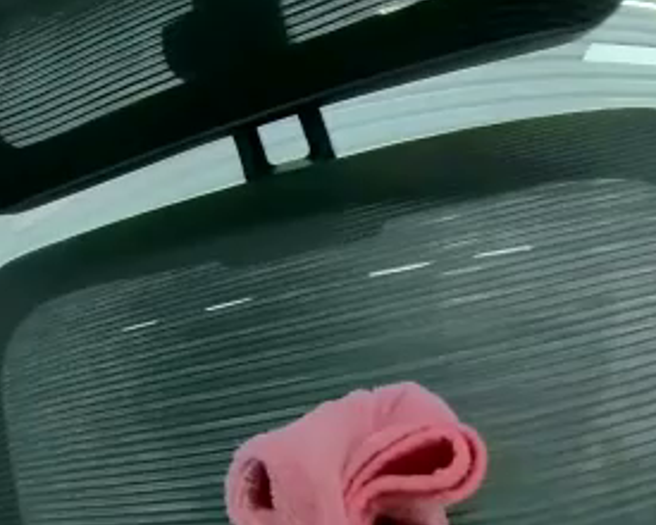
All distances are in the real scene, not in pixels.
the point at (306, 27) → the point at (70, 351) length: 0.224m
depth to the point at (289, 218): 0.198m
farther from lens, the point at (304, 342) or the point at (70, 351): the point at (70, 351)
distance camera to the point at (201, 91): 0.171m
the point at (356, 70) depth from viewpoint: 0.157m
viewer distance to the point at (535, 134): 0.180m
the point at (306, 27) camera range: 0.159m
